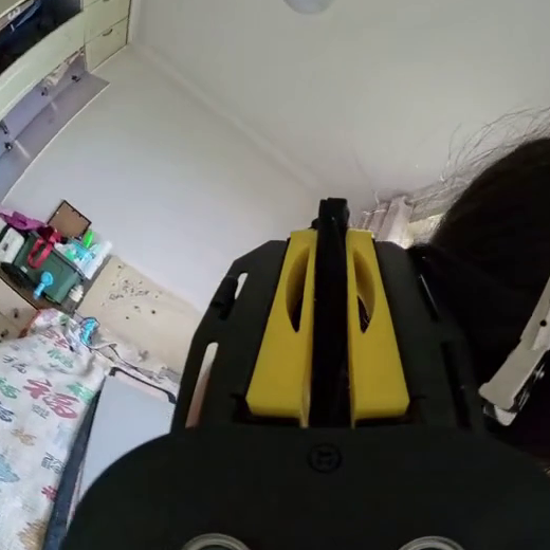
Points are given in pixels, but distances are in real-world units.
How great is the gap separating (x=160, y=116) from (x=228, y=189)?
4.764 ft

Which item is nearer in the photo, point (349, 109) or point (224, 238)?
point (349, 109)

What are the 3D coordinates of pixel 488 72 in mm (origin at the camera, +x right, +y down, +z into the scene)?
(1661, -1584, 1578)

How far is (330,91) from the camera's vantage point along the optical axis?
8.833 feet

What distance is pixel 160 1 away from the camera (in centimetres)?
247.2

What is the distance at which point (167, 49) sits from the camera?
319.5cm

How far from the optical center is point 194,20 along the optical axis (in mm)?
2578

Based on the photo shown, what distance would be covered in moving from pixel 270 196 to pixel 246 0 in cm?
272.2

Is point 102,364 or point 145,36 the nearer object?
point 102,364

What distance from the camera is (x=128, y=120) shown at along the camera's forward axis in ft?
11.387

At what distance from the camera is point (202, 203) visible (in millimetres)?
3923

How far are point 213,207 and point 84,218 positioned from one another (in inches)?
66.50

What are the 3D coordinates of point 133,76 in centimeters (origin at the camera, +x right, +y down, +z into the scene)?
(-219.5, -271.7, 348.6)

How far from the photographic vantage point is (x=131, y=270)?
11.546ft

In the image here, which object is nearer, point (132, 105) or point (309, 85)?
point (309, 85)

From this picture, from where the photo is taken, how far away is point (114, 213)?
3393 millimetres

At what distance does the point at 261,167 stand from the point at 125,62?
2696mm

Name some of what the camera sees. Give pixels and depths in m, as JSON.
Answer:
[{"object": "grey board", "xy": [112, 426], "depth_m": 1.330}]
